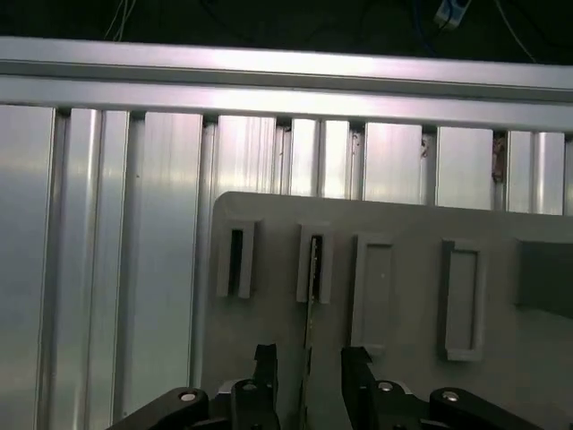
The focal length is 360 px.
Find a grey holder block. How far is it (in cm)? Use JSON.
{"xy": [464, 262], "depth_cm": 17.5}
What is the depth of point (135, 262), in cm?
19.1
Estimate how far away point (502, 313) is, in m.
0.183
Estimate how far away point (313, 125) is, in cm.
19.3
